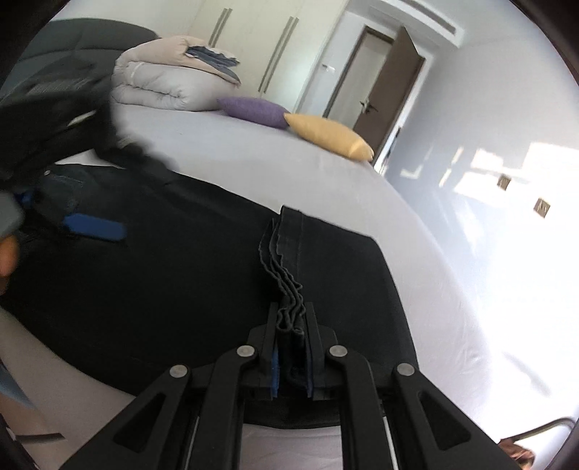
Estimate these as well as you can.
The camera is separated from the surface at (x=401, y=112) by 228.9 cm.
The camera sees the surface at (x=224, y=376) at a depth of 6.1 cm.
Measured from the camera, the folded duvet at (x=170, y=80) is 69.5 cm away.
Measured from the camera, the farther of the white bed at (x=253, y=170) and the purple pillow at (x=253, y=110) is the purple pillow.
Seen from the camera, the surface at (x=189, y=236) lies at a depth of 19.4 cm.
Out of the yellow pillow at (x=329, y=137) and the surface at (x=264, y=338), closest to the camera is the surface at (x=264, y=338).
